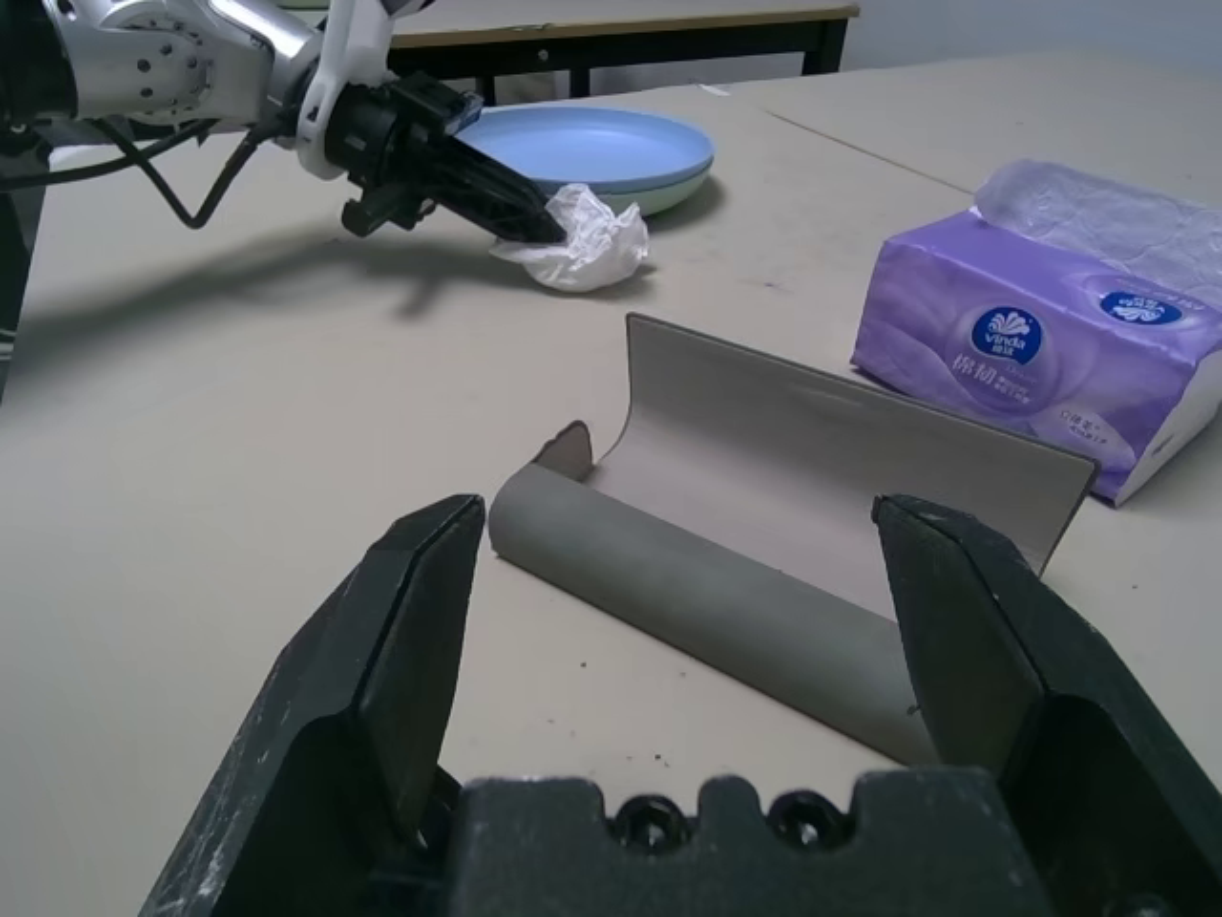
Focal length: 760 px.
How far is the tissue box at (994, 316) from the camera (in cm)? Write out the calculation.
Actual size ~ 13.3 cm
Endpoints: (880, 257), (1202, 425)
Size in the image = sqrt((1202 - 880)**2 + (425 - 257)**2) = 363 px
Distance = focal length * actual size / size in the image = 760 * 13.3 / 363 = 27.8 cm
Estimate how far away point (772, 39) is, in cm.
134.5
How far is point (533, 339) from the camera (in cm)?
36.7
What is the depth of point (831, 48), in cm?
141.2
